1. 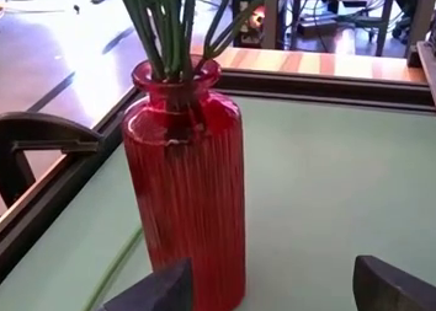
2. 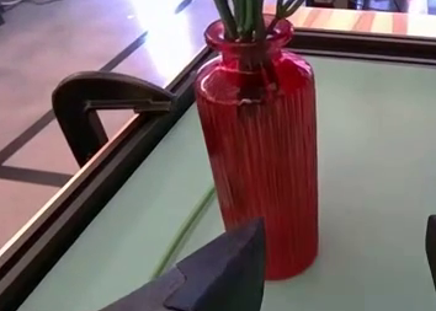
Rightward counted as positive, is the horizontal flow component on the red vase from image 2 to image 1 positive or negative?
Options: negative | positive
negative
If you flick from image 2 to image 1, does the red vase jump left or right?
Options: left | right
left
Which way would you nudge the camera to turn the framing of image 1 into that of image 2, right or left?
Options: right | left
left
